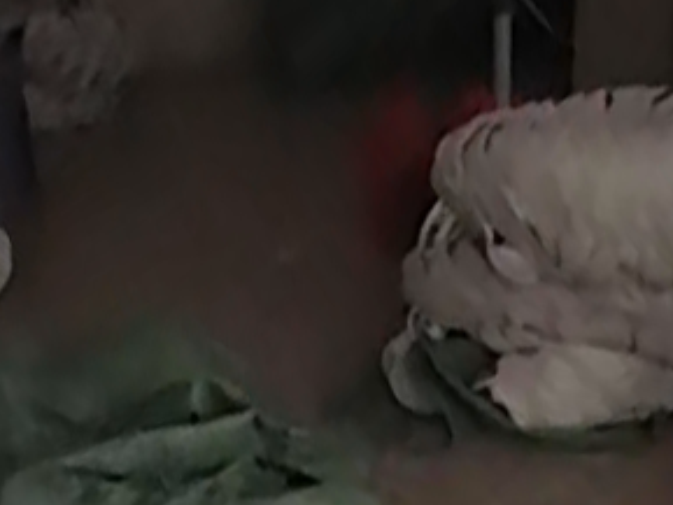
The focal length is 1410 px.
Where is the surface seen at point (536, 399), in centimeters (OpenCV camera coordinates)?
(24.0, 17.6, 171.7)

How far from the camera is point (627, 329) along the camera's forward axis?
1.719 m

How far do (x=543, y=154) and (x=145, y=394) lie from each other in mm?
665

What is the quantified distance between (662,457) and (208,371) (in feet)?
2.502

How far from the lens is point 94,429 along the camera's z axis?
1.280 metres

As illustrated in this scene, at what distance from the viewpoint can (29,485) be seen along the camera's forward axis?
1151mm

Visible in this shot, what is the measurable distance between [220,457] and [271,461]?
147 millimetres

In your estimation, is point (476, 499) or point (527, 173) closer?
point (476, 499)

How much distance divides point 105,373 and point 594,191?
67.9 cm

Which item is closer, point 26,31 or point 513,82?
point 26,31

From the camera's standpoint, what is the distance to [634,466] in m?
1.769

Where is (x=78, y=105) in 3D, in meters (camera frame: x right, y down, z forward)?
(-0.509, -0.290, 2.744)

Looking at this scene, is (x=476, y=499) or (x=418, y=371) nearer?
(x=476, y=499)

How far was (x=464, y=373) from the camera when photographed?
1.759 meters

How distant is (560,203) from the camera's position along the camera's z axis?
5.368 feet

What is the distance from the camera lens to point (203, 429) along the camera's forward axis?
4.008ft

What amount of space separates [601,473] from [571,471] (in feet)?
0.184

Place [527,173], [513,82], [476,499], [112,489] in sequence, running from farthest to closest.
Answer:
1. [513,82]
2. [527,173]
3. [476,499]
4. [112,489]

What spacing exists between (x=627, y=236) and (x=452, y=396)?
28.1 centimetres

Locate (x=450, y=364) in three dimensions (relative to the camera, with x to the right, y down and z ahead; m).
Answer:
(0.141, 0.139, 1.761)

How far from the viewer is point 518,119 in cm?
175.9

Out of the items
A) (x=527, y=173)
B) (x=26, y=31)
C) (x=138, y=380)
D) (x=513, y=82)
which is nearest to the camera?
(x=138, y=380)

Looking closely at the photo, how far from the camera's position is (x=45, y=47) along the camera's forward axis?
262.6 centimetres
